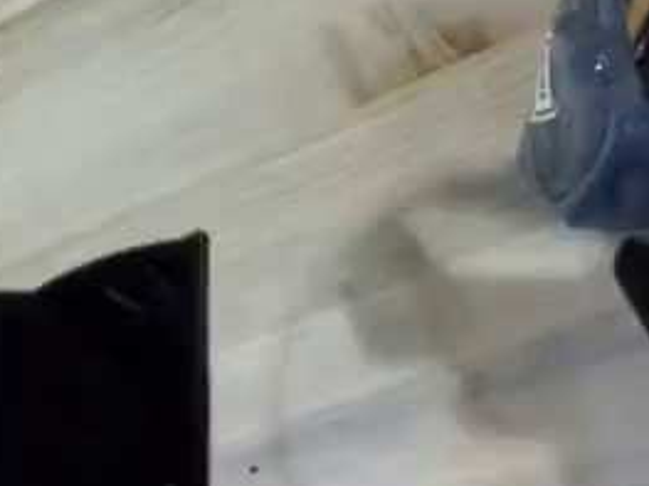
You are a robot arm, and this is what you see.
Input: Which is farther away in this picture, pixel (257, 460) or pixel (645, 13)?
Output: Pixel (257, 460) is farther.
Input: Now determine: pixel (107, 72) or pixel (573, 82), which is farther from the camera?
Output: Pixel (107, 72) is further away.
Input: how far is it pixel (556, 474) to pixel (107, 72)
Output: 313 mm
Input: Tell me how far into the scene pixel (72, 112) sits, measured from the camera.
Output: Looks like 503 mm.
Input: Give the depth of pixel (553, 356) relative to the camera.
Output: Estimated at 444 mm.
